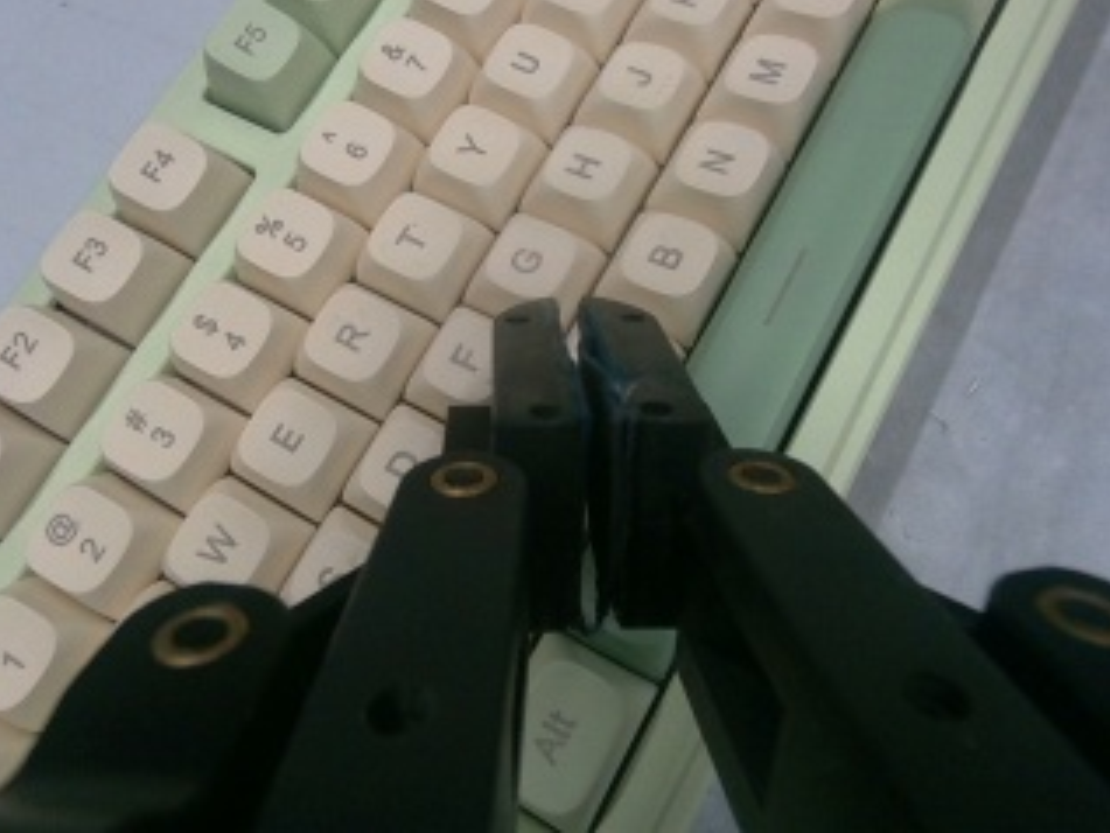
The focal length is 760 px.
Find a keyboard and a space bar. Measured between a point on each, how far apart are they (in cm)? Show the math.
Keyboard: at (428, 159), depth: about 12.6 cm
Space bar: at (800, 278), depth: about 11.3 cm
Offset across the image: about 6.1 cm
Depth offset = 12.6 - 11.3 = 1.3 cm
Total distance = sqrt(offset across the image^2 + depth offset^2) = sqrt(6.1^2 + 1.3^2) = 6.2 cm
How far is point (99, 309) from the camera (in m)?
0.124
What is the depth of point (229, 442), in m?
0.120
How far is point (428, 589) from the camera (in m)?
0.063
